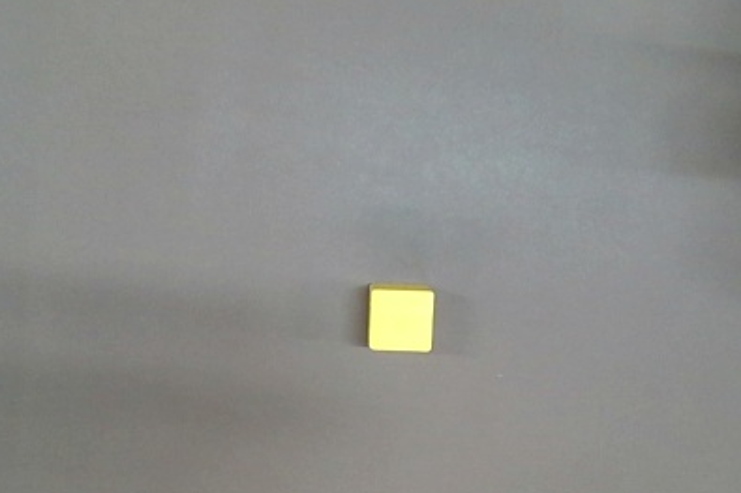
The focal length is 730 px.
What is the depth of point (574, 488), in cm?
65.2
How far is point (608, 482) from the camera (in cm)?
65.1
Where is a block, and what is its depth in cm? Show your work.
Pixel: (402, 319)
Edges: (367, 317), (434, 320)
Span in pixels = √((434 - 367)² + (320 - 317)²) = 67 px
Real span ≈ 5.4 cm
Distance from the camera = focal length · real span / span in pixels = 730 · 5.4 / 67 = 58.8 cm
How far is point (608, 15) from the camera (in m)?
0.59
